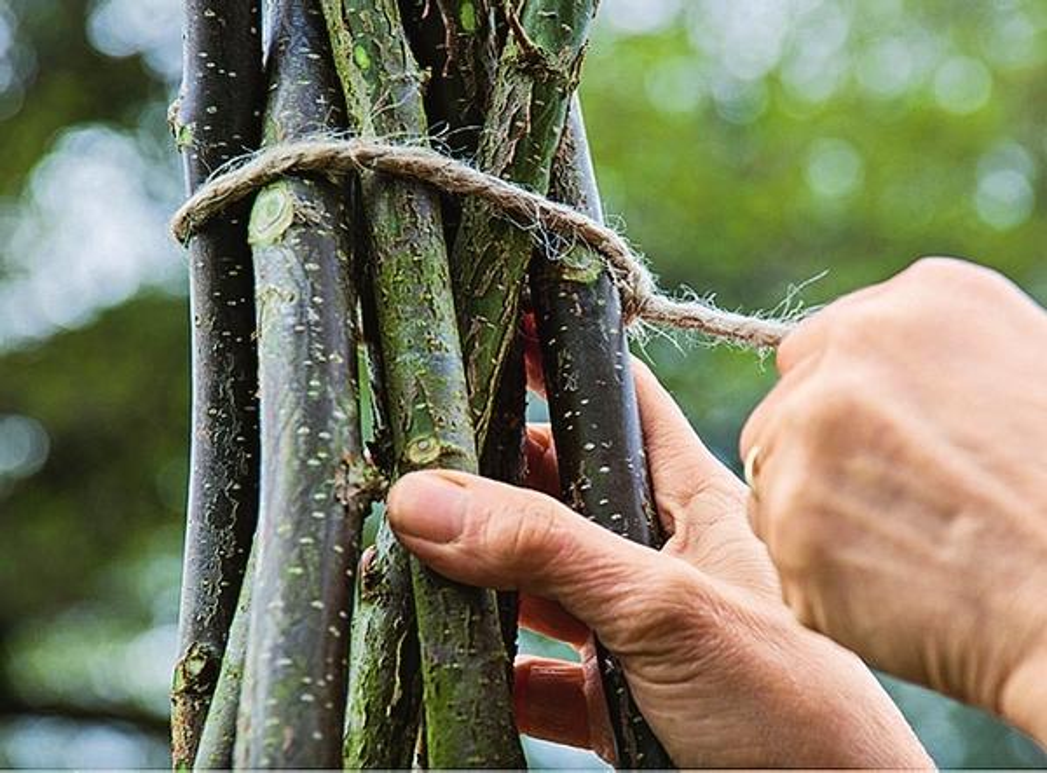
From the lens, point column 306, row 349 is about 45.4cm away.
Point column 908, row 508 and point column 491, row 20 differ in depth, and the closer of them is point column 908, row 508.
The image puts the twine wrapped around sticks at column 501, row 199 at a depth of 48.4cm.
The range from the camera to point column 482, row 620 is 46.2cm.
